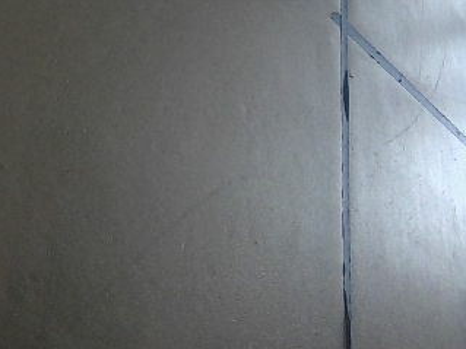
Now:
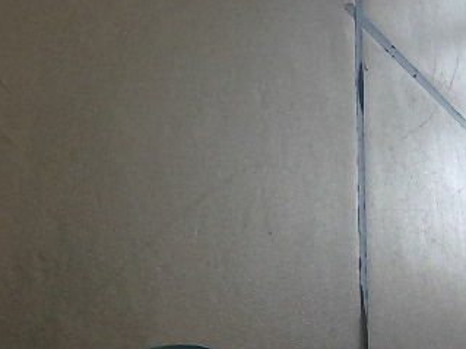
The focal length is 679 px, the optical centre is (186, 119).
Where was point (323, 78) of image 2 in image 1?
[309, 87]
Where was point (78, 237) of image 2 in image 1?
[67, 256]
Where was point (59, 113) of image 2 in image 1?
[49, 136]
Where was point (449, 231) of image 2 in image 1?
[432, 232]
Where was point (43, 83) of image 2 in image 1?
[33, 108]
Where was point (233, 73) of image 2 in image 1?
[219, 88]
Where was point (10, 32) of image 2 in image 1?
[2, 60]
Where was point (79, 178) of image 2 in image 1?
[69, 199]
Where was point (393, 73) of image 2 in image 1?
[378, 79]
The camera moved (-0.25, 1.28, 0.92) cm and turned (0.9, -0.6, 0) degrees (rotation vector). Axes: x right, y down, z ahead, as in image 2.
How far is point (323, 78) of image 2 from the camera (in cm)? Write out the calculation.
Match in image 1: (309, 87)
Lens distortion: small
With the camera's turn undone = (309, 87) rotated by (-0.9, 0.6, 0) degrees = (316, 98)
Shift in y = 98 - 78 = 20 px
Pixels from centre = 98 - 119 = -21 px
Depth = (focal length * move down - pixels from centre * move ahead) / shift = (679 * 1.28 - (-21) * 0.92) / 20 = (869.12 - (-19.32)) / 20 = 888.44 / 20 = 44.4 cm
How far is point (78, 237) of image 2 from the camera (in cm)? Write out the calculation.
Match in image 1: (67, 256)
Lens distortion: small
With the camera's turn undone = (67, 256) rotated by (-0.9, 0.6, 0) degrees = (74, 267)
Shift in y = 267 - 237 = 30 px
Pixels from centre = 267 - 119 = 148 px
Depth = (focal length * move down - pixels from centre * move ahead) / shift = (679 * 1.28 - 148 * 0.92) / 30 = (869.12 - 136.16) / 30 = 732.96 / 30 = 24.4 cm
